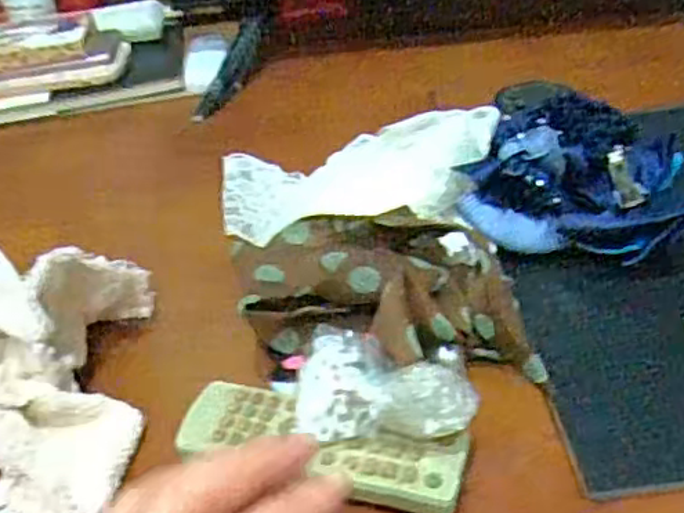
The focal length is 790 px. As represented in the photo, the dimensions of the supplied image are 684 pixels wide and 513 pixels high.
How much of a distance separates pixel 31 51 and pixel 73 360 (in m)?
0.387

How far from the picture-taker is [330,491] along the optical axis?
246mm

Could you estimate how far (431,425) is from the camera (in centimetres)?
30.9

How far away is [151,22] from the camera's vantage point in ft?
2.423

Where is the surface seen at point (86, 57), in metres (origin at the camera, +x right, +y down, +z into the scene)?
(-0.218, -0.170, 0.678)

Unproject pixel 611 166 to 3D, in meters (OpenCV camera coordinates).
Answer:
(0.157, -0.052, 0.459)

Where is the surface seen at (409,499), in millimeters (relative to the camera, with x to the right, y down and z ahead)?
(26, 95, 307)

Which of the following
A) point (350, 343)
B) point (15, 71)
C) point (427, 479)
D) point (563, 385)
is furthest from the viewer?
point (15, 71)

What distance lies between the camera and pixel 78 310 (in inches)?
15.07

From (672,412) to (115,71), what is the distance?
524 mm

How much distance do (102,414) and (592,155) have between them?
12.05 inches

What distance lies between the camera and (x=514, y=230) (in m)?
0.433

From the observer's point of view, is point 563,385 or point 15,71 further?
point 15,71

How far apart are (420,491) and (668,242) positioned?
190mm

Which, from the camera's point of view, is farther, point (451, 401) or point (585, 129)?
point (585, 129)

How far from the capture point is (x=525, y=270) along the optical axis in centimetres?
44.3

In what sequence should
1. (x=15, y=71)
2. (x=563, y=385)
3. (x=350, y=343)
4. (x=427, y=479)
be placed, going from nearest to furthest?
(x=427, y=479) → (x=350, y=343) → (x=563, y=385) → (x=15, y=71)

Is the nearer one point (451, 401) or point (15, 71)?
point (451, 401)

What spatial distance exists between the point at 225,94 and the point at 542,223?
0.336 metres

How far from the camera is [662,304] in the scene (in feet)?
1.314

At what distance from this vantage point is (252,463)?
24.4 cm

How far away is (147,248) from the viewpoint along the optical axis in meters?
0.702

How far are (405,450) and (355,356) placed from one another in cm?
4.5
